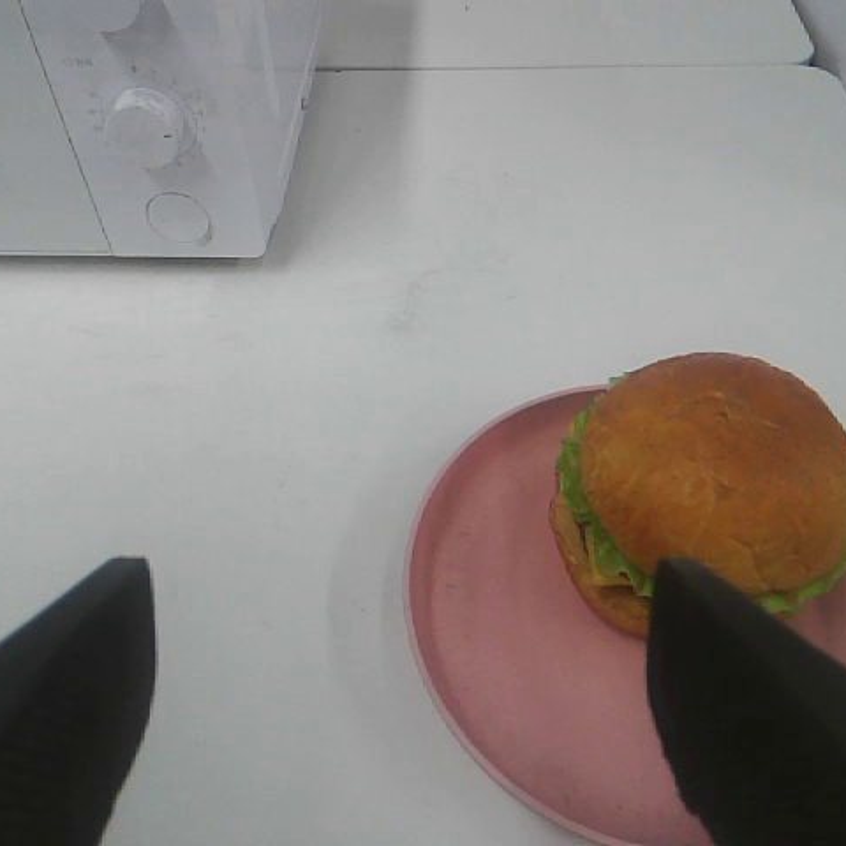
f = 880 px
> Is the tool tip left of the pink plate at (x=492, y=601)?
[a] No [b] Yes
b
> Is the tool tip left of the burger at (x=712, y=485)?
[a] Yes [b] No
a
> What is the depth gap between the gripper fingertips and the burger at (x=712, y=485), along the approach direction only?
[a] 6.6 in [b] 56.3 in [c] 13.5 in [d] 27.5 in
a
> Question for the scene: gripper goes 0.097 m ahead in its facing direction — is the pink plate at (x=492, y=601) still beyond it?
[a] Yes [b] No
a
